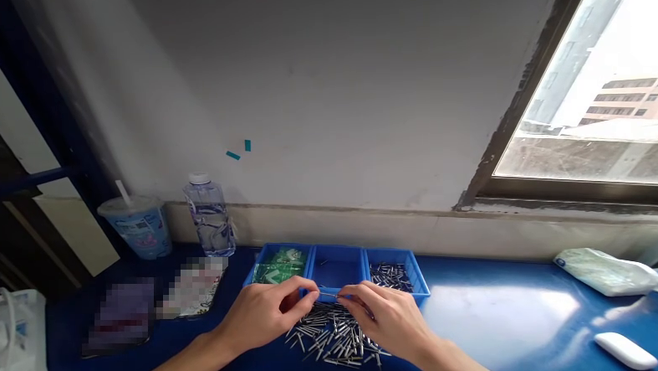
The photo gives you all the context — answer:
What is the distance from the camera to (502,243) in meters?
0.576

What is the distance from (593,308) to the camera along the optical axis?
0.413 meters

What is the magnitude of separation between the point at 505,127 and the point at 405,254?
0.336 m

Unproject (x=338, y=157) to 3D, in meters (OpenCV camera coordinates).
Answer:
(0.017, -0.065, 0.500)

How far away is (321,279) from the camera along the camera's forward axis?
461mm

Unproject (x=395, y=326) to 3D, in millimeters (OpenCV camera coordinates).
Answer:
(76, 210, 268)

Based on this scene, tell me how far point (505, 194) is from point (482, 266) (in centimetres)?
21.1

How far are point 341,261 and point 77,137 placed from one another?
532 millimetres

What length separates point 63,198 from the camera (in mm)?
540

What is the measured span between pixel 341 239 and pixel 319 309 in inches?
7.82

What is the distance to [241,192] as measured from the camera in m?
0.527

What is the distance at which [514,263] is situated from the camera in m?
0.558

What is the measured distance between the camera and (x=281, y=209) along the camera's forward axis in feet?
1.756

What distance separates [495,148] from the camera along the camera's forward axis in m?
0.480

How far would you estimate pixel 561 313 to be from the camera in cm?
39.5

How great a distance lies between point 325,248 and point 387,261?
0.128m

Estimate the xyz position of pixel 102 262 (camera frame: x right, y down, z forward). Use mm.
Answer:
(-464, 208, 518)

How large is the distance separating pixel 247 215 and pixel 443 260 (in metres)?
0.447
